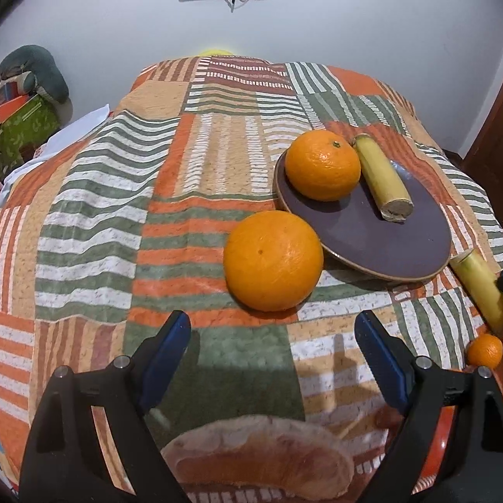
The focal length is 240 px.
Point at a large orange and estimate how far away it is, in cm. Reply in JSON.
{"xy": [273, 259], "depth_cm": 13.0}
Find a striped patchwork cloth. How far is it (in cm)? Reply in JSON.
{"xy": [108, 238], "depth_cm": 15.4}
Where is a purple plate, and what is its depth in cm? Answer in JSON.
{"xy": [411, 250], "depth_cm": 19.8}
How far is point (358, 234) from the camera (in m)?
0.198
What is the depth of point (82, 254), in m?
0.150
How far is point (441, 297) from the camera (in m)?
0.176
